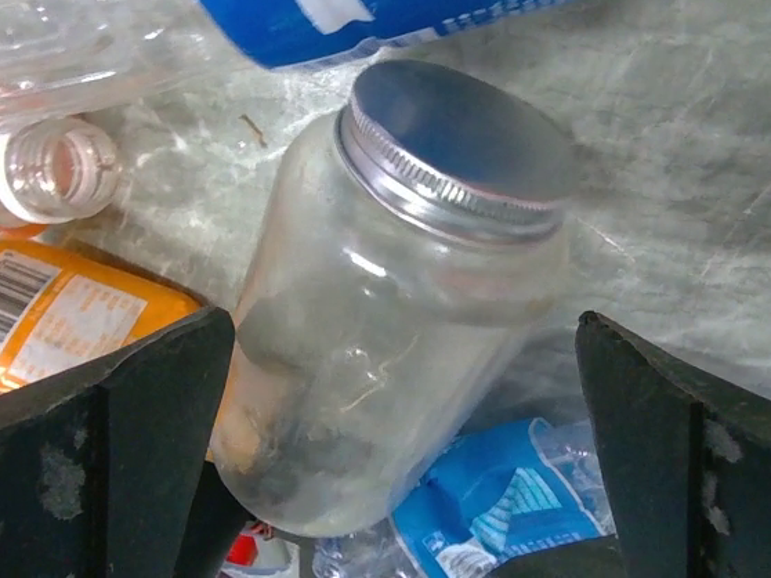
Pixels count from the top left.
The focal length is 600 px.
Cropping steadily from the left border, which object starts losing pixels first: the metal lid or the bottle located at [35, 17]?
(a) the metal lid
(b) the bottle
(b) the bottle
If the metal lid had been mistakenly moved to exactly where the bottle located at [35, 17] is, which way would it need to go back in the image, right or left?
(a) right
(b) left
(a) right
